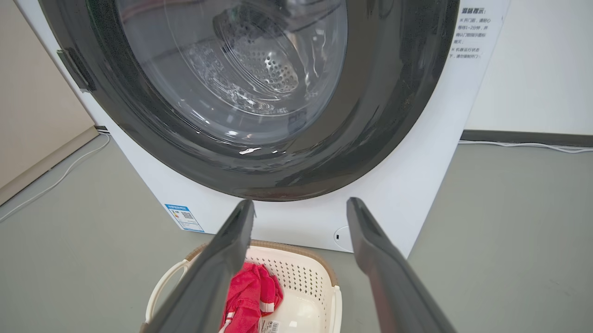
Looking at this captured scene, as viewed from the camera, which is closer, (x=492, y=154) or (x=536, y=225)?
(x=536, y=225)

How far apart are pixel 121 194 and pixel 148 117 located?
25.86 inches

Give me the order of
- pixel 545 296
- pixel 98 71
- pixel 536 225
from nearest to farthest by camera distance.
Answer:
pixel 98 71, pixel 545 296, pixel 536 225

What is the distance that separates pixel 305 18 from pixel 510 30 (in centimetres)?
59.1

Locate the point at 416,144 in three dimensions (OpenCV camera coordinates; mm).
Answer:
(164, -28, 311)

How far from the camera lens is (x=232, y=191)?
421mm

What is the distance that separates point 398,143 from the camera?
276 mm

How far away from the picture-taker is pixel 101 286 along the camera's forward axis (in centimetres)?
58.0

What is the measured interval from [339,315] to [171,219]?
0.599 meters

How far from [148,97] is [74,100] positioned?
39.63 inches

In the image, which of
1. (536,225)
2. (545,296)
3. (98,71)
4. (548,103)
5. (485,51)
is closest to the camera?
(485,51)

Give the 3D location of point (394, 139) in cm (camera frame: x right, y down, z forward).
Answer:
(11.9, -3.1, 27.5)

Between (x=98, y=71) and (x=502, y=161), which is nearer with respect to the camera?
(x=98, y=71)

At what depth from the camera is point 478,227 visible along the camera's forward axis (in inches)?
21.35

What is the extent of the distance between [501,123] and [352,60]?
0.731 meters

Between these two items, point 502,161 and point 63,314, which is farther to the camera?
point 502,161

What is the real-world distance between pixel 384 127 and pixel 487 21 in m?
0.141

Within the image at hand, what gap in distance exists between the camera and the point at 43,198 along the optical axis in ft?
2.994

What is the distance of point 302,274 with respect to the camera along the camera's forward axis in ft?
1.481

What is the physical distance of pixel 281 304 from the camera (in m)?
0.470

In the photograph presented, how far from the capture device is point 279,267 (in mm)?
463

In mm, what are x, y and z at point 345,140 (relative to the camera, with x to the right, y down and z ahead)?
(67, -34, 306)

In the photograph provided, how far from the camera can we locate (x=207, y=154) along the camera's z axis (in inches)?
15.44
